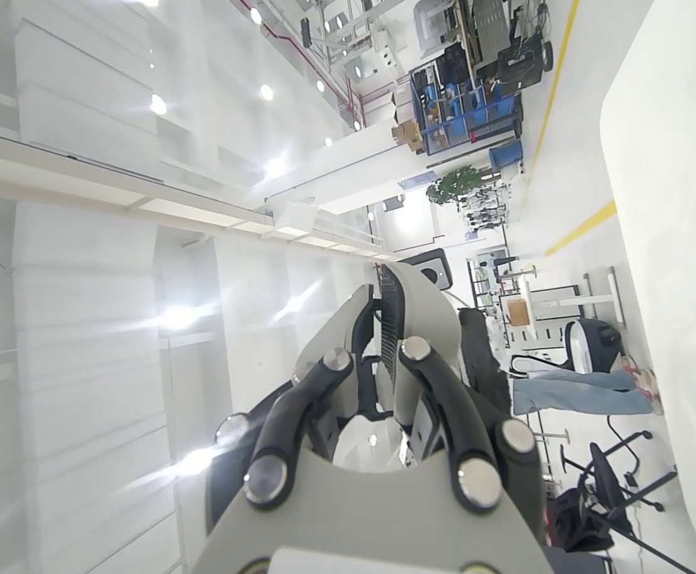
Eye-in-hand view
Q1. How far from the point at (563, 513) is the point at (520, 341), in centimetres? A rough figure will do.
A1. 165 centimetres.

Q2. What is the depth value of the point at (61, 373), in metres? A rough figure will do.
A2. 3.66 metres.

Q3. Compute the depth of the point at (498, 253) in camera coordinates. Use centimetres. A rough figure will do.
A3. 642 centimetres.

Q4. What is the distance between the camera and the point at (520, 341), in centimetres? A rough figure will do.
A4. 322 centimetres.

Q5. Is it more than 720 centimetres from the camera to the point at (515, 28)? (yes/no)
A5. No.

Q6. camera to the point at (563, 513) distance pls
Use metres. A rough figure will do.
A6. 2.09 metres.

